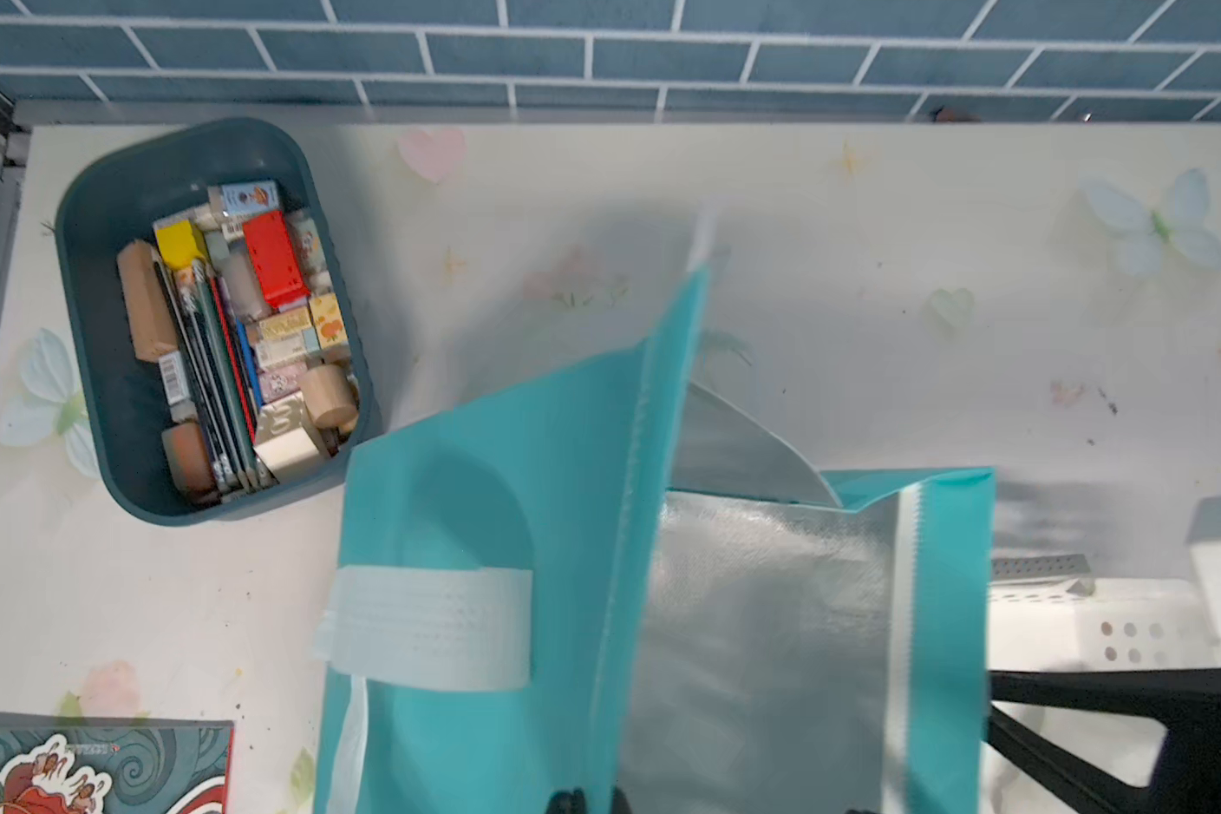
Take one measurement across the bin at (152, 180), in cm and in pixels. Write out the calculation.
Physical size ~ 25.0 cm
Edge pixels: (162, 136), (259, 511)
Size in the image = sqrt((259 - 162)**2 + (511 - 136)**2) = 387 px
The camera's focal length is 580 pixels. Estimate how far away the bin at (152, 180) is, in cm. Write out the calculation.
Distance from the camera = focal length * physical size / size in the image = 580 * 25.0 / 387 = 37.5 cm
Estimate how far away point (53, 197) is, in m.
0.447
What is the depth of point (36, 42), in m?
0.434
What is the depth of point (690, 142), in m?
0.471
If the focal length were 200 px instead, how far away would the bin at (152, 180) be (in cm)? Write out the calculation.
Distance from the camera = focal length * physical size / size in the image = 200 * 25.0 / 387 = 12.9 cm
